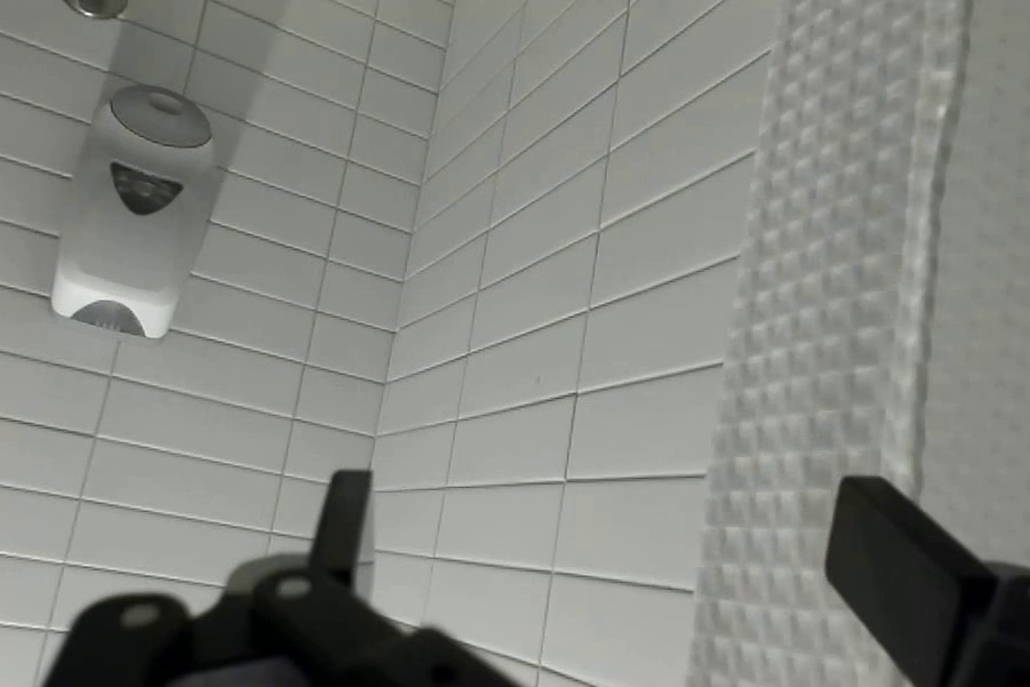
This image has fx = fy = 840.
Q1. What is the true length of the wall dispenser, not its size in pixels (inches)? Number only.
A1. 11.0

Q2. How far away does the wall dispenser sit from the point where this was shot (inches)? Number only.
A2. 35.9

